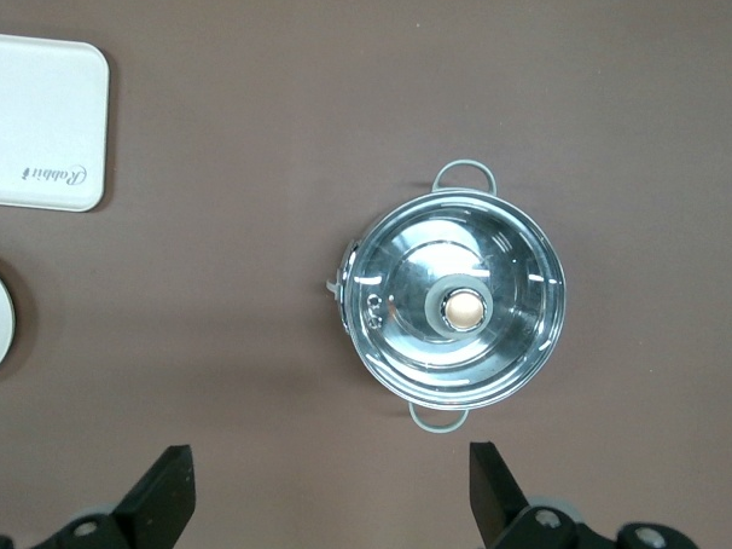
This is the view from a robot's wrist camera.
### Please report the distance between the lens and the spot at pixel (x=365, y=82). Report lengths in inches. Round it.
Roughly 24 in from the viewpoint.

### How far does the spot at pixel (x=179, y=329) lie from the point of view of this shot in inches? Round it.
About 25 in from the camera.

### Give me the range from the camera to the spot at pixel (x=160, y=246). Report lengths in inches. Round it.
Depth: 25 in.

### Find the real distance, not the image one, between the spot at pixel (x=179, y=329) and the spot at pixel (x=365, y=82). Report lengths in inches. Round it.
Roughly 17 in in a straight line.

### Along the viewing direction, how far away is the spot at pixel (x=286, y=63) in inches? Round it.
About 24 in from the camera.

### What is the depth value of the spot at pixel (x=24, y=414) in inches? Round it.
About 26 in.

